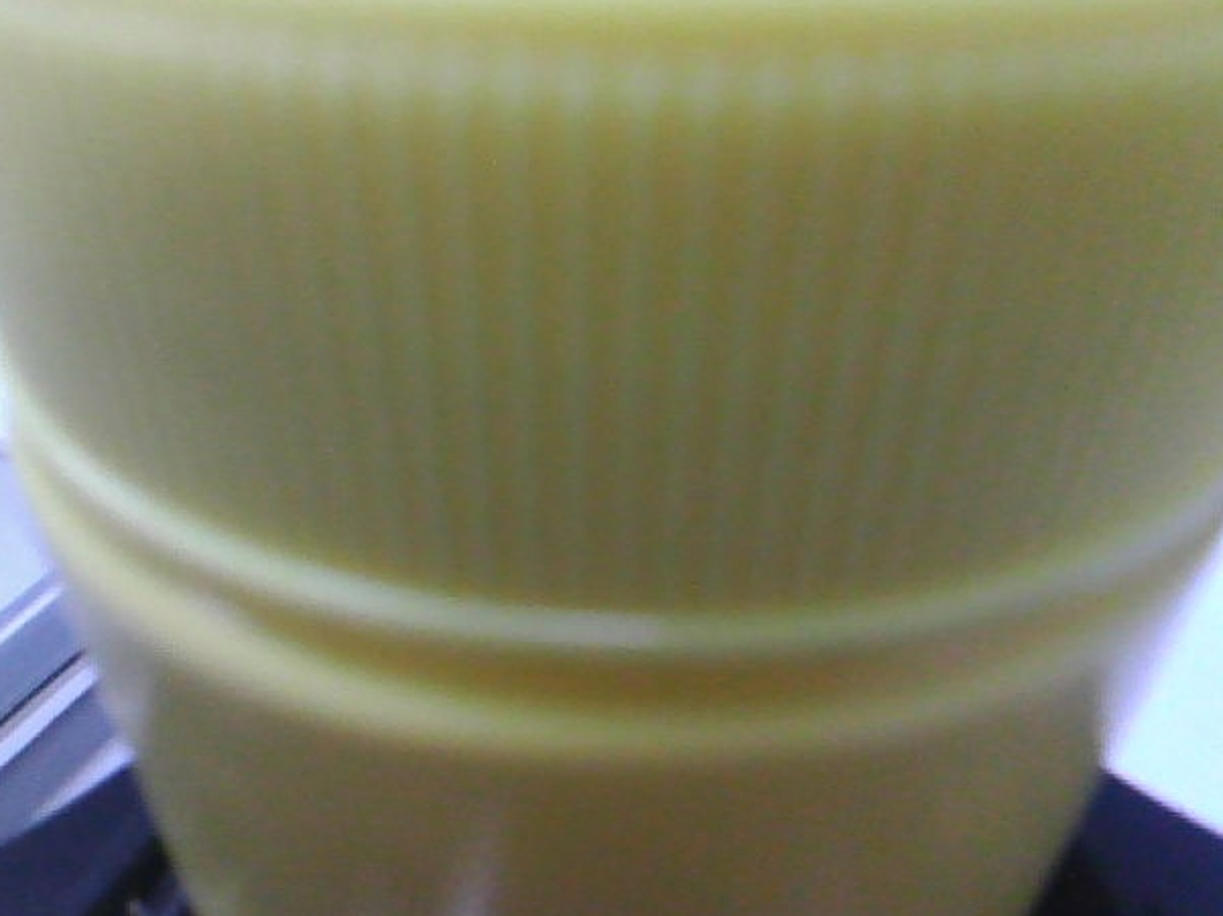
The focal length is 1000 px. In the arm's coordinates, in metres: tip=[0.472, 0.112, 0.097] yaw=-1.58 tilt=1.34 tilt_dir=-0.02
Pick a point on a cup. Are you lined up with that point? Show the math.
Cup: pixel (620, 417)
Going straight down, the gripper lands at: (591, 766)
Error right in the picture ~ 0.004 m
Error up in the picture ~ 0.035 m
Picture right, in the arm's axes = (cos(yaw), sin(yaw)) = (cos(-1.58), sin(-1.58)) = (-0.009, -1.000)
Picture up, in the arm's axes = (-sin(yaw), cos(yaw)) = (1.000, -0.009)
Move = error right * picture right + error up * picture up = 0.004 * (-0.009, -1.000) + 0.035 * (1.000, -0.009) = (0.035, -0.004) m
New position = tip + move = (0.472, 0.112) + (0.035, -0.004) = (0.507, 0.108) m
Length of the move = sqrt(0.035**2 + (-0.004)**2) = 0.035 m
Lined up (within 0.02 m)? 0.035 >= 0.02, so no
